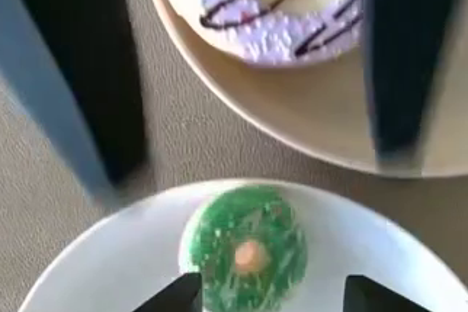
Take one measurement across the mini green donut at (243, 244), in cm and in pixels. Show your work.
Real span ≈ 4.6 cm
Opposite edges: (215, 199), (278, 309)
Apparent span = sqrt((278 - 215)^2 + (309 - 199)^2) = 127 px
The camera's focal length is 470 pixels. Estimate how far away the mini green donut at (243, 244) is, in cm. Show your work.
Depth = focal length * real span / apparent span = 470 * 4.6 / 127 = 17.0 cm
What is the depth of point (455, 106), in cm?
17.5
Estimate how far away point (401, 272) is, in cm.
17.8
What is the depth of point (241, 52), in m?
0.16
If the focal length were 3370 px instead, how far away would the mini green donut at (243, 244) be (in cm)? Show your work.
Depth = focal length * real span / apparent span = 3370 * 4.6 / 127 = 122.1 cm
